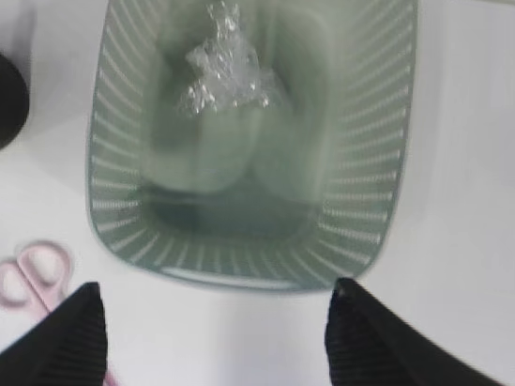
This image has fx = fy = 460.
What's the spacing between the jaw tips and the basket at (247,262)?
14.2 cm away.
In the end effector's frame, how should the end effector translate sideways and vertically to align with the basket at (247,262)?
Shift 2.0 cm to the right and 6.9 cm down.
